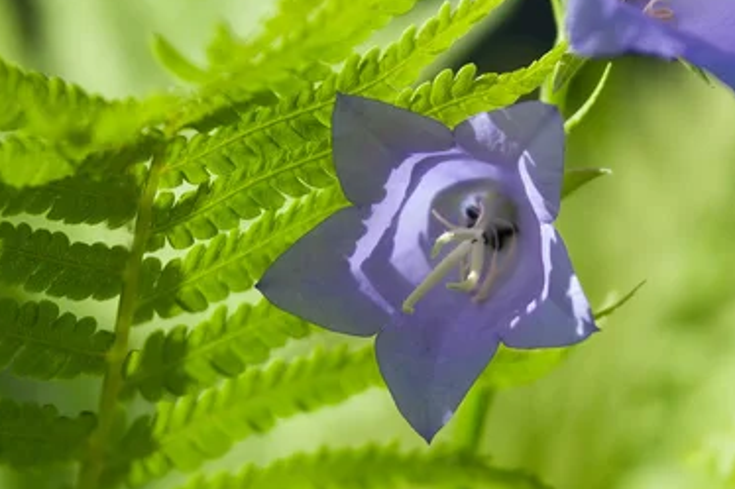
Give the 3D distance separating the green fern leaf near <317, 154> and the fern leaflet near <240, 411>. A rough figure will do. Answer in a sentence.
A straight line from the green fern leaf near <317, 154> to the fern leaflet near <240, 411> would be 4 centimetres long.

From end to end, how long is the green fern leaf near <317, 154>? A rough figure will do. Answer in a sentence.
The length of the green fern leaf near <317, 154> is about 5 centimetres.

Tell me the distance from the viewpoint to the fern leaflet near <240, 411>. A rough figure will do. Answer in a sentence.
Along the camera's viewing axis, the fern leaflet near <240, 411> is 22 centimetres out.

